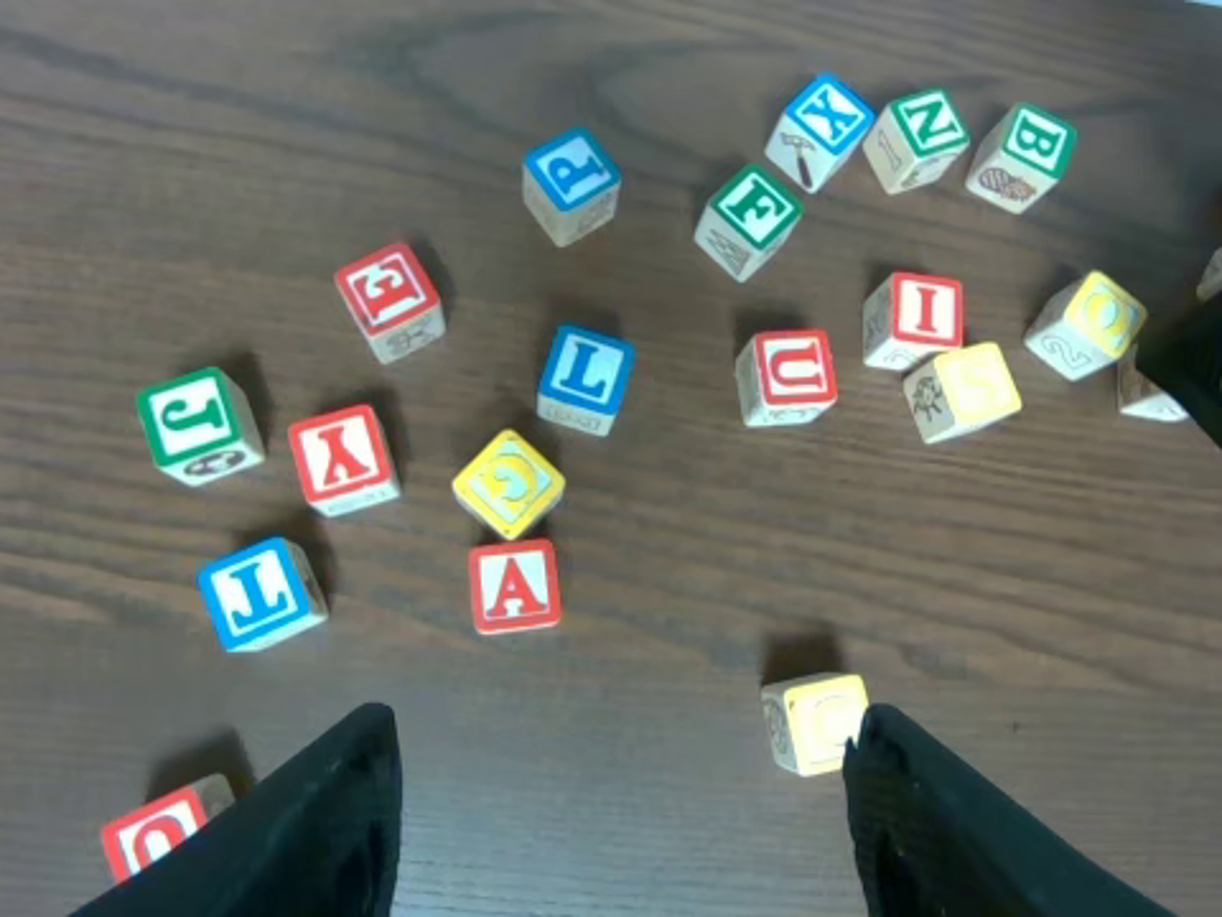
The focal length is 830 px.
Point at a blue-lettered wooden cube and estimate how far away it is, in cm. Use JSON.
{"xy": [571, 174], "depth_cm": 32.8}
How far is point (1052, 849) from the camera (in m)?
0.062
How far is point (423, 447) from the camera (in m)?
0.327
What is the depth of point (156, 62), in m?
0.350
